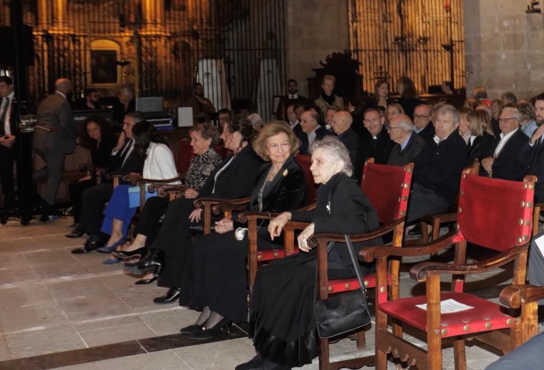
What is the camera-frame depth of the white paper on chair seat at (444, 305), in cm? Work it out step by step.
Edges: (415, 305), (473, 307)
Physical size across the view ≈ 22.9 cm
Size in the image = sqrt((473 - 415)^2 + (307 - 305)^2) = 58 px
Focal length ≈ 770 px
Distance = focal length * physical size / size in the image = 770 * 22.9 / 58 = 304.0 cm
